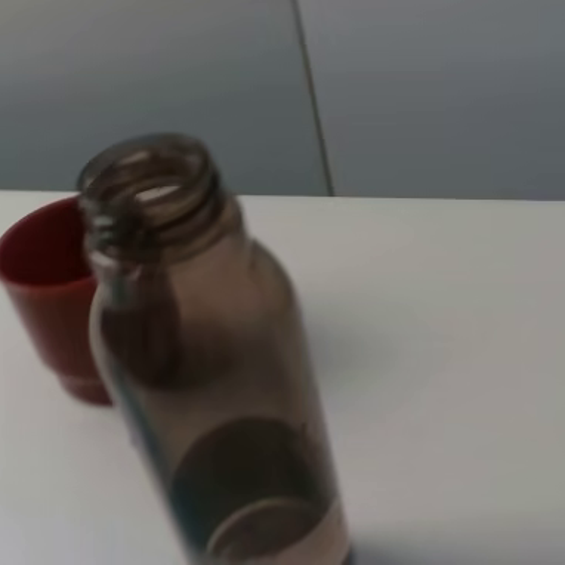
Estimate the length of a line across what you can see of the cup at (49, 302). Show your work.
Real span ≈ 9.6 cm
Edge pixels: (31, 215), (69, 393)
Span in pixels = √((69 − 31)² + (393 − 215)²) = 182 px
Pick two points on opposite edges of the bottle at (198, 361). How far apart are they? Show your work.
Real span ≈ 6.2 cm
Edge pixels: (106, 382), (304, 337)
Span in pixels = √((304 − 106)² + (382 − 337)²) = 203 px
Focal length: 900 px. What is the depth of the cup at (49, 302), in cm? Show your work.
Depth = focal length × real span / span in pixels = 900 × 9.6 / 182 = 47.5 cm
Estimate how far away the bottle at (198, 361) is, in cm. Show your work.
Depth = focal length × real span / span in pixels = 900 × 6.2 / 203 = 27.5 cm
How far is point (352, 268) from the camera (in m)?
0.532
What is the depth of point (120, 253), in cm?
24.9
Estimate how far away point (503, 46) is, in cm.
61.6
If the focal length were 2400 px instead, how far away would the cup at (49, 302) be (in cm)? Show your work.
Depth = focal length × real span / span in pixels = 2400 × 9.6 / 182 = 126.6 cm
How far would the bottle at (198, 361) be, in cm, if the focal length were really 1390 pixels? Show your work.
Depth = focal length × real span / span in pixels = 1390 × 6.2 / 203 = 42.5 cm
